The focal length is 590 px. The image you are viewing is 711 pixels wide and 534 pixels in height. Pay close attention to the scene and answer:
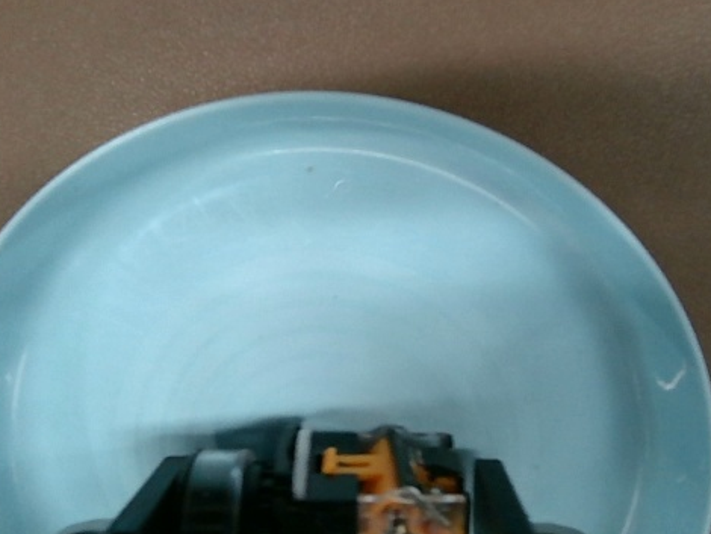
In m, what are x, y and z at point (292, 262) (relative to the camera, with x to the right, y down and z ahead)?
(-0.015, -0.001, 0.142)

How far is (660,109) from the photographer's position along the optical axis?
0.135 metres

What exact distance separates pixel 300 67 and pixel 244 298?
0.185ft

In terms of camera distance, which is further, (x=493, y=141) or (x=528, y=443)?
(x=528, y=443)

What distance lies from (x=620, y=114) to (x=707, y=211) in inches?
1.27

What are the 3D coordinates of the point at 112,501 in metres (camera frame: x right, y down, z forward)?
(-0.066, 0.064, 0.159)

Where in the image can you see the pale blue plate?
[319, 257]

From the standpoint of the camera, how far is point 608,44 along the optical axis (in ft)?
0.434

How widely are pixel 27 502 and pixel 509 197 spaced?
0.483 ft

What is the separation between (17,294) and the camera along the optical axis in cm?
13.9

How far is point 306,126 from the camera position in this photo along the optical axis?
5.06 inches

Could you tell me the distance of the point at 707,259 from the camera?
0.142 metres

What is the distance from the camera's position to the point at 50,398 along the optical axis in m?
0.151

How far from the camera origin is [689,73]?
0.133 metres

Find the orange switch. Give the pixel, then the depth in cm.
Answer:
[386, 530], 12.9 cm

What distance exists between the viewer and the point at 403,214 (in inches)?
5.40

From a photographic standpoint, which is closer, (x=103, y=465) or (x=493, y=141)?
(x=493, y=141)

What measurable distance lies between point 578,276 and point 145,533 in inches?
4.39
